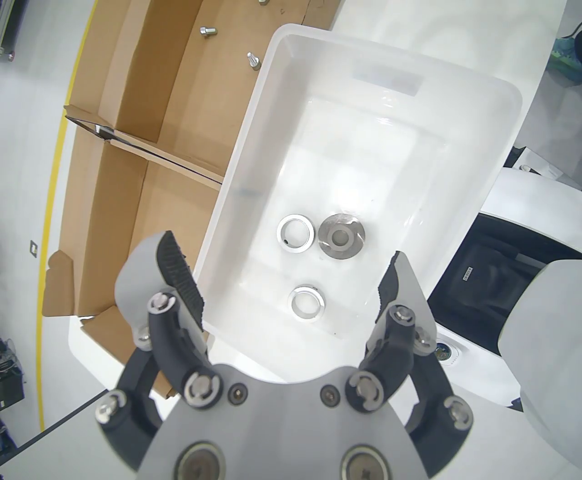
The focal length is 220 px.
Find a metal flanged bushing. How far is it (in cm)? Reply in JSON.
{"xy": [340, 234], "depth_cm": 25.1}
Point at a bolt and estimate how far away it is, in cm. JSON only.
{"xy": [207, 32], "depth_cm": 28.2}
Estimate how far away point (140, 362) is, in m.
0.07
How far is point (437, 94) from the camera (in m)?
0.17
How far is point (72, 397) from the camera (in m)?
1.80
